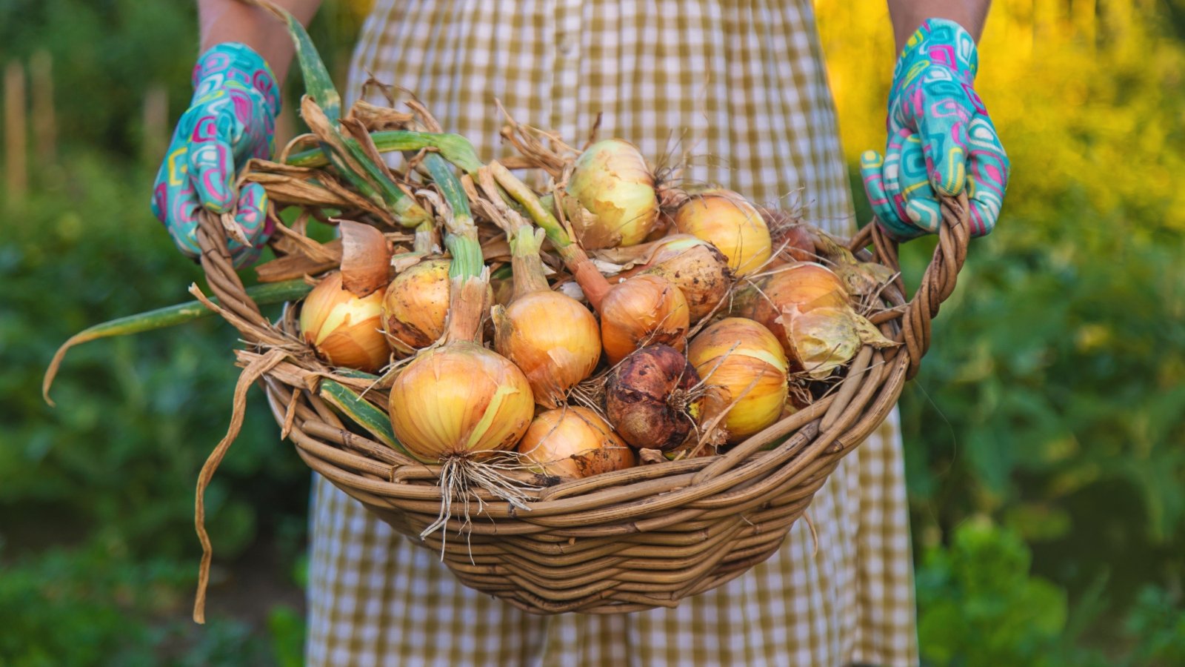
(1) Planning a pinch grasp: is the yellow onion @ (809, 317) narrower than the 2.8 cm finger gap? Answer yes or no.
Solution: no
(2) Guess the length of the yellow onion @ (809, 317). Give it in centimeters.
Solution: The real-world length of the yellow onion @ (809, 317) comes to approximately 8.4 cm.
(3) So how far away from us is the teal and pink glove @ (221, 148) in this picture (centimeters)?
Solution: Along the camera's viewing axis, the teal and pink glove @ (221, 148) is 94.2 cm out.
